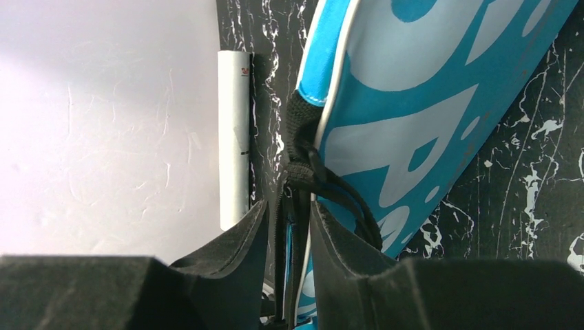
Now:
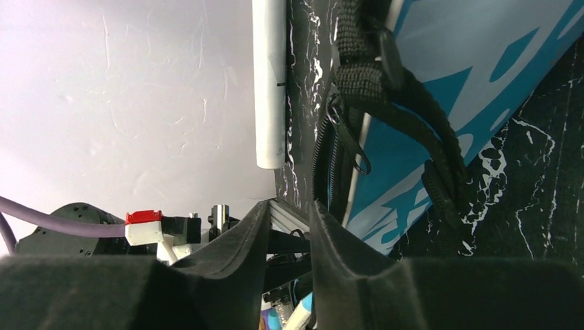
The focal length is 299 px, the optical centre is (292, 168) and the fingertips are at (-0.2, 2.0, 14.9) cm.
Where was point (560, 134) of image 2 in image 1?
[476, 216]
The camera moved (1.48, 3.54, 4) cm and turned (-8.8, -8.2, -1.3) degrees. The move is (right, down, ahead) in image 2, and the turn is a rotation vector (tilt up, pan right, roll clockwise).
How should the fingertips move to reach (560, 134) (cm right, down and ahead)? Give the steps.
In image 1: (476, 216)
Lens distortion: small
Corrected for the turn = (476, 216) rotated by (8.8, 8.2, 1.3) degrees = (537, 177)
Shift in y = 177 - 134 = 43 px
Pixels from centre = 177 - 168 = 9 px
Depth = (focal length * move down - pixels from centre * move ahead) / shift = (299 * 3.54 - 9 * 4) / 43 = (1058.46 - 36) / 43 = 1022.46 / 43 = 23.8 cm
Right of the camera ≈ 21.7 cm
Down from the camera ≈ -2.7 cm
From the fingertips = (right, down, depth) - fingertips = (21.7, -2.7, 23.8) - (-0.2, 2.0, 14.9) = (21.9, -4.7, 8.9) cm
Between the fingers? no
